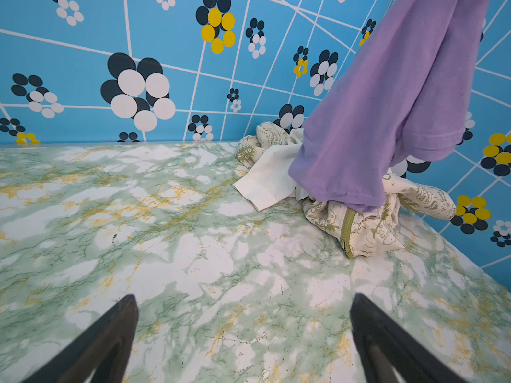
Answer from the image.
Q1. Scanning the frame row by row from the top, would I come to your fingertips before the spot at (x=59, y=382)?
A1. yes

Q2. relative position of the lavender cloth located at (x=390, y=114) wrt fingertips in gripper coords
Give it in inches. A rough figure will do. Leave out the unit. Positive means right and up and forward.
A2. [9, 1, 11]

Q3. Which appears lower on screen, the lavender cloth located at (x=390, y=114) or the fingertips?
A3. the fingertips

